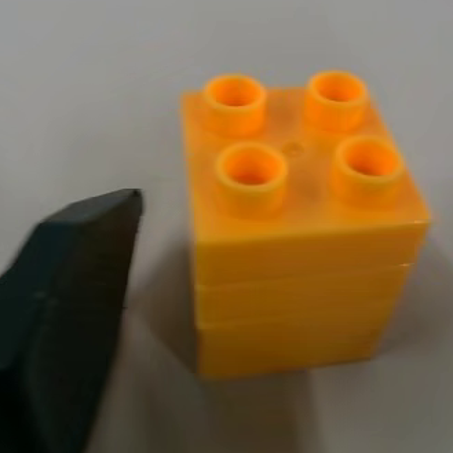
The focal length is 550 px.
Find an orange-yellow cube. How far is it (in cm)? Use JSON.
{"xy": [302, 230], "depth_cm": 7.5}
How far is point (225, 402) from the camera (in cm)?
9.3
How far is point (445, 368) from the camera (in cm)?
9.6
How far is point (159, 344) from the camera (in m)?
0.100
